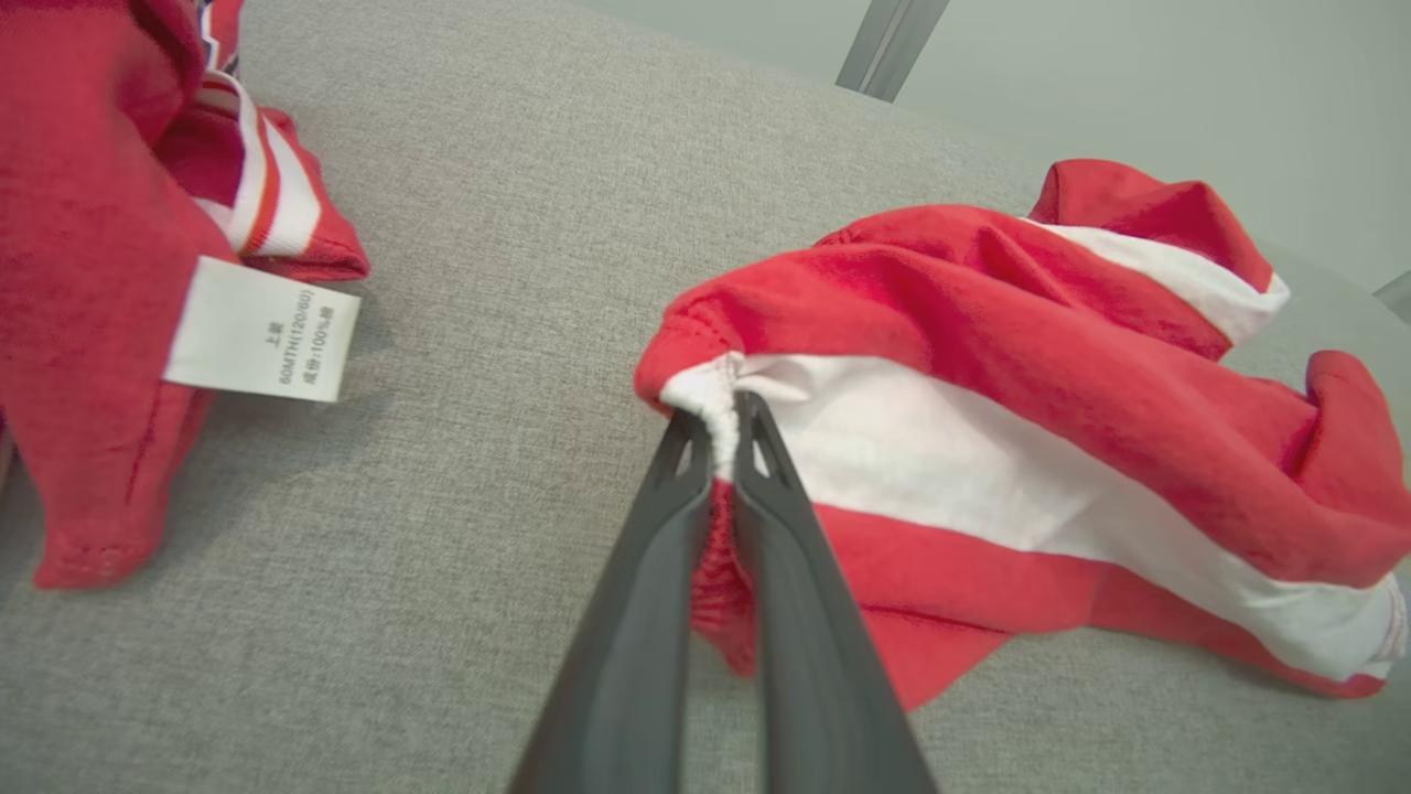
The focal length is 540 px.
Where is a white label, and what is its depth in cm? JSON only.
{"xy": [261, 340], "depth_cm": 11.3}
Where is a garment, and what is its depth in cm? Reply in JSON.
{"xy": [1065, 481], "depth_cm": 14.2}
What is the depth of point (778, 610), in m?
0.063
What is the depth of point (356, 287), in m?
0.171
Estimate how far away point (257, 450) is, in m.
0.139
